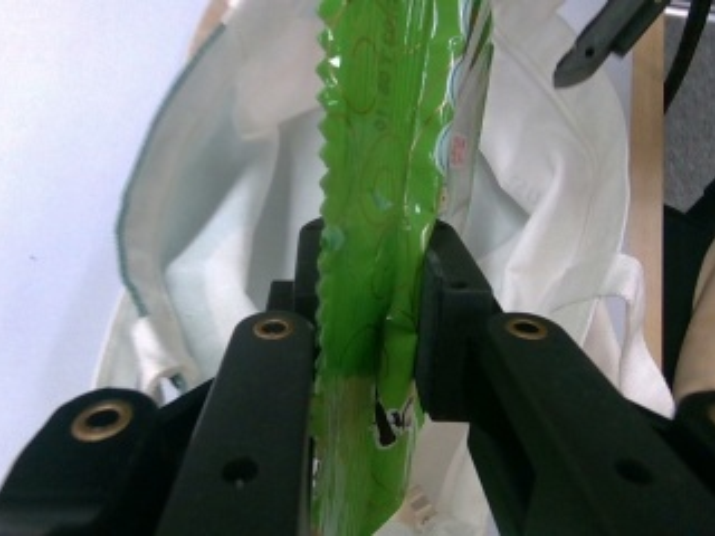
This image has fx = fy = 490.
Depth ordering question: the surface at 374,311 in front of the surface at 510,204 relative to the camera? -> yes
In terms of depth, which comes first from the camera: the surface at 559,179 or the surface at 497,193? -> the surface at 559,179
The surface at 108,121 further away than the surface at 506,295? -> yes
How far into the scene is the surface at 30,72, counting from the camera? -> 34.1 centimeters
Find the real distance, not the image one, between the surface at 30,72 and the surface at 374,311. -> 38.0 centimeters
